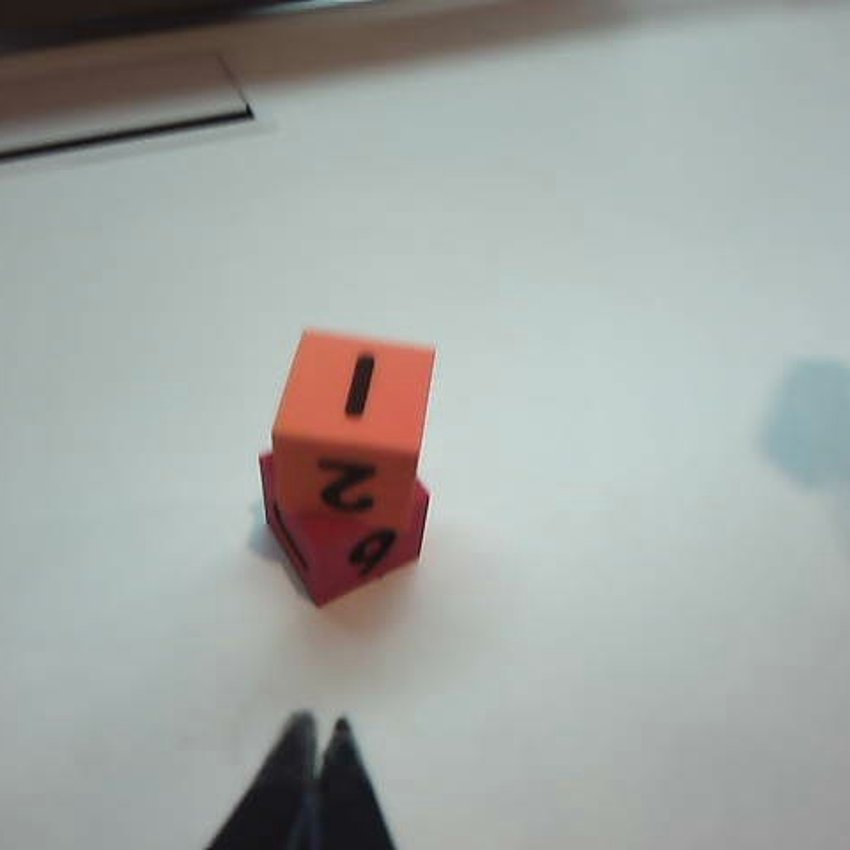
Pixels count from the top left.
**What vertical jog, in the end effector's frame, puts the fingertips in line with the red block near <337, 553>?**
11.4 cm down

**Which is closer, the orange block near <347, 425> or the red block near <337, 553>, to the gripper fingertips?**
the orange block

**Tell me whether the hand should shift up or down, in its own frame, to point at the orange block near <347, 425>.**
down

